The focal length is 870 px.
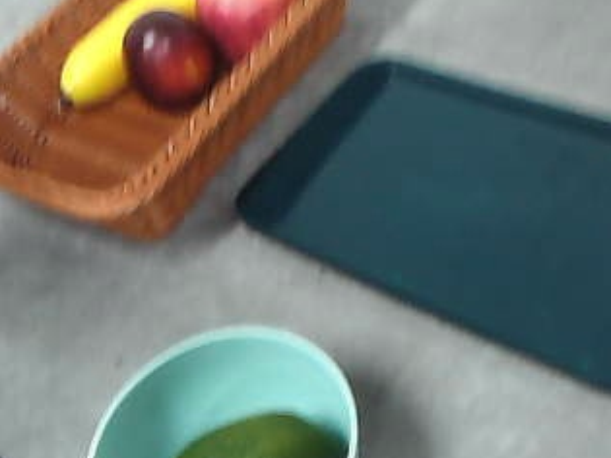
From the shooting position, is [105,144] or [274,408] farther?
[105,144]

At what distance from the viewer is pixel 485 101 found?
1.771 ft

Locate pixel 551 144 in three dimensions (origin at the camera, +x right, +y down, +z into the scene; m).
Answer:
(0.142, -0.048, 0.503)

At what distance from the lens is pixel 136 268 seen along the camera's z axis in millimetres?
529

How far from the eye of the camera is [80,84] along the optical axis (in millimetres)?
597

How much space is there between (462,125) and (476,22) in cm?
10.4

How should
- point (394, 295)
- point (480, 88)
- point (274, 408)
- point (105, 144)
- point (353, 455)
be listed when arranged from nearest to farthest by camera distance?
point (353, 455)
point (274, 408)
point (394, 295)
point (480, 88)
point (105, 144)

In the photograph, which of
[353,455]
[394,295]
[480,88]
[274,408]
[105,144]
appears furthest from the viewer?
[105,144]

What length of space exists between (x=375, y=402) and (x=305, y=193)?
0.153 metres

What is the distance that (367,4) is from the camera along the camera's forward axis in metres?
0.646

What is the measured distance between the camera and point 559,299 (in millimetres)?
432

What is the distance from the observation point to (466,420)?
1.332ft

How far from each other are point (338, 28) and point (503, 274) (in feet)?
0.829

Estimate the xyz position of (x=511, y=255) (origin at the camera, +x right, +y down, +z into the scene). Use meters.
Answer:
(0.108, 0.014, 0.458)

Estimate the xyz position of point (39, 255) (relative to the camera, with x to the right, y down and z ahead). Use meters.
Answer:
(-0.169, 0.017, 0.560)

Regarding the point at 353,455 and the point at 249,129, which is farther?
the point at 249,129

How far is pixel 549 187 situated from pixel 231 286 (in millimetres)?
187

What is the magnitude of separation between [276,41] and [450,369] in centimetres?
23.0

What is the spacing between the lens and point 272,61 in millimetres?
530

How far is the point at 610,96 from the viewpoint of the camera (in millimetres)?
519

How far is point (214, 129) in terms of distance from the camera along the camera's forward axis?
504 mm

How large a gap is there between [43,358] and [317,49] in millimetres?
273
